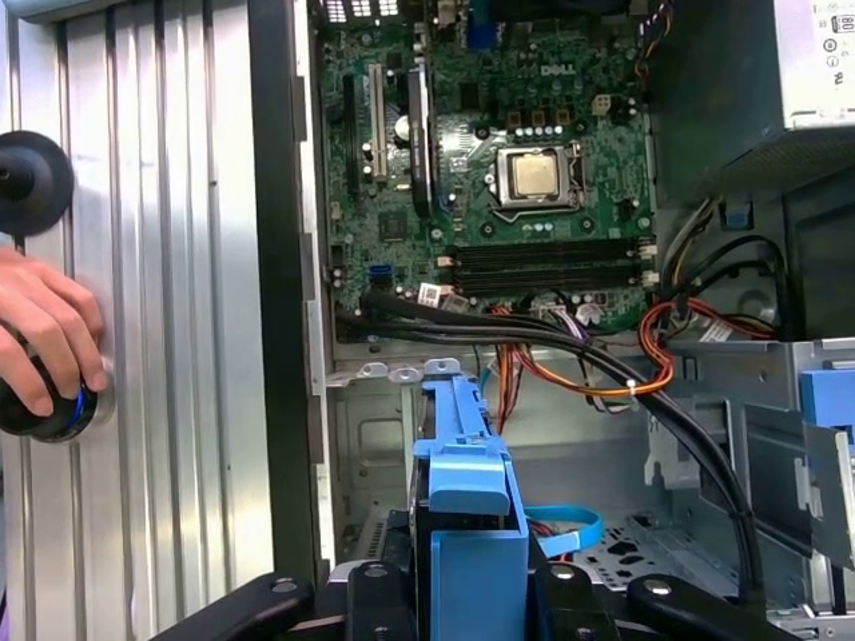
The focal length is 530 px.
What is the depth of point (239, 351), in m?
0.415
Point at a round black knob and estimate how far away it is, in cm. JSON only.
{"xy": [36, 176], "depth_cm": 41.1}
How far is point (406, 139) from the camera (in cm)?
39.4
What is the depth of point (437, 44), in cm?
40.3
